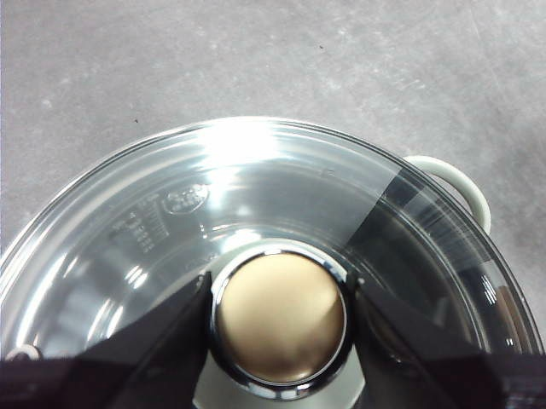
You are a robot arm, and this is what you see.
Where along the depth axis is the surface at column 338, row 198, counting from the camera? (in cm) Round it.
23 centimeters
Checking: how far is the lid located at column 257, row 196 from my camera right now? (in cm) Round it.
23 centimeters
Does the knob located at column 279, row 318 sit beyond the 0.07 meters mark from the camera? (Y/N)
Y
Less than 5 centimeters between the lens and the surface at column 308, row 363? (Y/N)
N
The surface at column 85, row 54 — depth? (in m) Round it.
0.42 meters
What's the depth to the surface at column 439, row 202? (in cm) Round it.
21 centimeters
